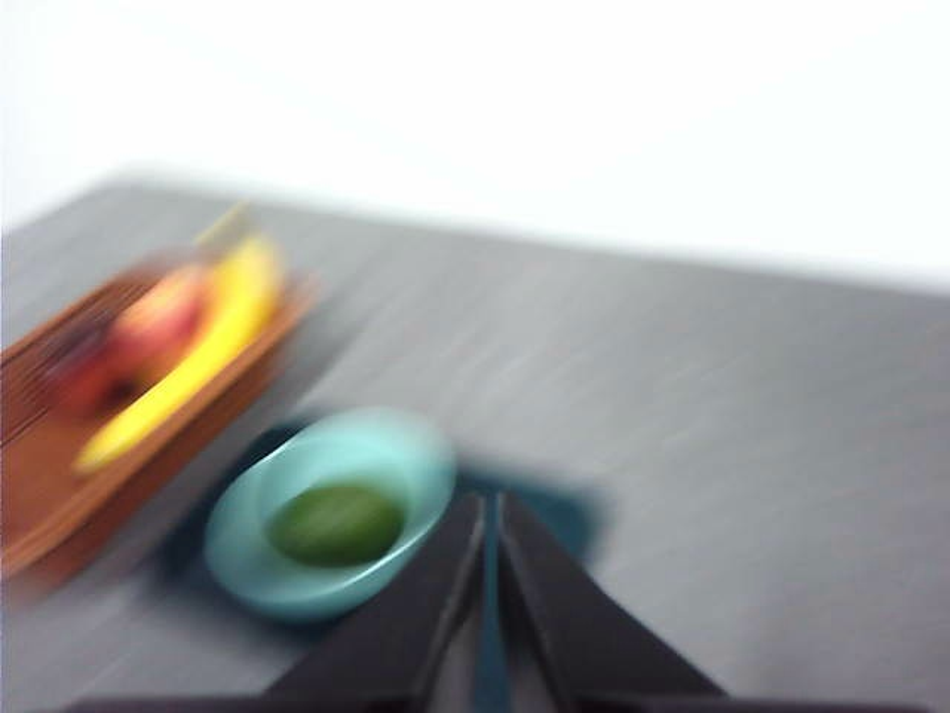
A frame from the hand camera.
- Tell me the distance from the viewpoint to the avocado. [mm]
= 389
- I'm curious how wide the avocado is. [mm]
= 47
- how long the avocado is? [mm]
= 82
